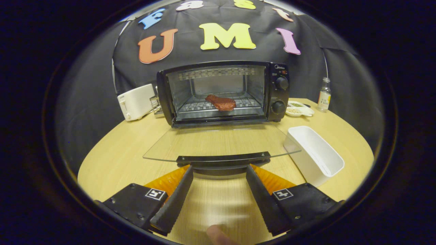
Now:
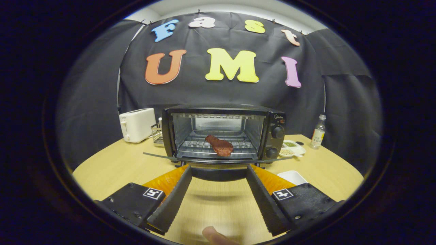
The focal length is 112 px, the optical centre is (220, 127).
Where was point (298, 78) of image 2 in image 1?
[296, 47]
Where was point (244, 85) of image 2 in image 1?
[241, 51]
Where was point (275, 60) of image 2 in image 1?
[270, 30]
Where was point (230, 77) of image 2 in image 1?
[226, 45]
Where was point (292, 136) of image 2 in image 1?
[298, 99]
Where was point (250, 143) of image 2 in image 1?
[254, 100]
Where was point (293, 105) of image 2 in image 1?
[294, 71]
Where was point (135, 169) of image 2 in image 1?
[135, 142]
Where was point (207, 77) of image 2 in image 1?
[202, 47]
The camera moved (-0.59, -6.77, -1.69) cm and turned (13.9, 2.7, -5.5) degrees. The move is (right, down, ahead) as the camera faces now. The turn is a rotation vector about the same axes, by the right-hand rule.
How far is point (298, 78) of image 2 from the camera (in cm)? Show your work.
In image 1: (296, 47)
Lens distortion: too large to triangulate
Depth ≈ 63.3 cm
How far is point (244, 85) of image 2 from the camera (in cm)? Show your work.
In image 1: (241, 51)
Lens distortion: too large to triangulate
Depth ≈ 65.3 cm
